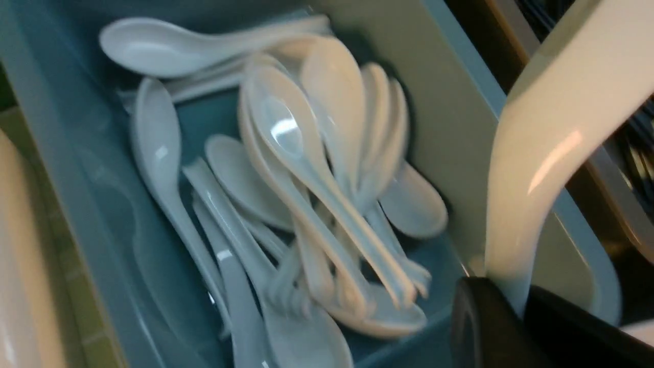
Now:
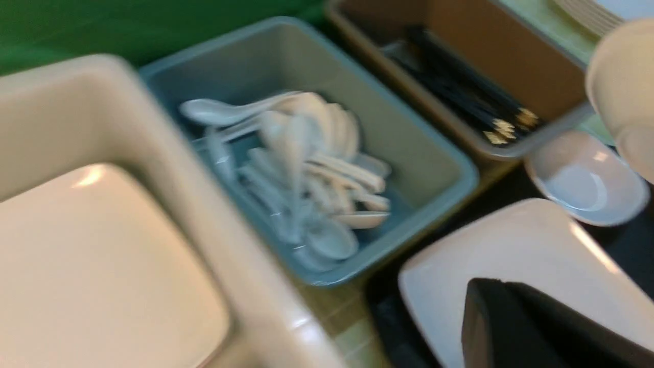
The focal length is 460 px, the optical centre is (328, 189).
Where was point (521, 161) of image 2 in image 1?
out of view
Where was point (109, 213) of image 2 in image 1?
out of view
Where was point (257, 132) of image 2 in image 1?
[237, 90]
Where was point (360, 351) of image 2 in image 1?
out of view
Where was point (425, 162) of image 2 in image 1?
hidden
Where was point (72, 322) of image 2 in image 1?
out of view
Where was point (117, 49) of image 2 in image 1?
out of view
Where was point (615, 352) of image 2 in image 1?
on the gripper
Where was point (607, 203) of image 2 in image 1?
out of view
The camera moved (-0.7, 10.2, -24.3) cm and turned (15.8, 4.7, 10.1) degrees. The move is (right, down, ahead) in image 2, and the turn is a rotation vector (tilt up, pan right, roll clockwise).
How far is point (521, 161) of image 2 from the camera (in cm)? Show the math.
In image 1: out of view, so can't triangulate
Depth: about 57.5 cm
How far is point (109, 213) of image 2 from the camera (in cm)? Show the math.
In image 1: out of view, so can't triangulate
Depth: about 43.8 cm
